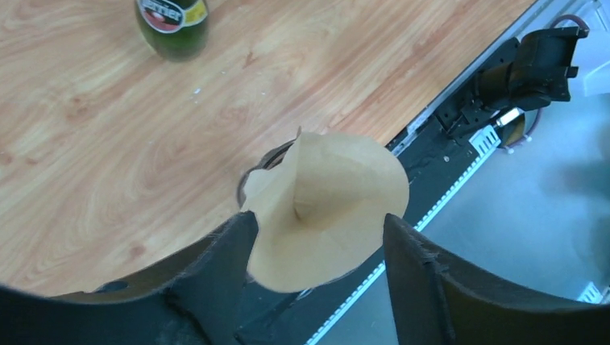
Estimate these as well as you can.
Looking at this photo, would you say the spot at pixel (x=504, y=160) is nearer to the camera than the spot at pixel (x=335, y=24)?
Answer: no
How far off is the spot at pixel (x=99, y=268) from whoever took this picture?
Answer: Looking through the camera, the spot at pixel (x=99, y=268) is about 393 millimeters away.
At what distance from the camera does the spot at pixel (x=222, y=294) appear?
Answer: The distance between the camera and the spot at pixel (x=222, y=294) comes out to 100 millimeters.
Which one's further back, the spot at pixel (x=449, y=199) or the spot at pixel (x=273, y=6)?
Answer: In this photo, of the spot at pixel (x=449, y=199) and the spot at pixel (x=273, y=6), the more distant one is the spot at pixel (x=449, y=199).
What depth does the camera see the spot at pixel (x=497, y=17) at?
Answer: The spot at pixel (x=497, y=17) appears at a camera distance of 544 millimeters.
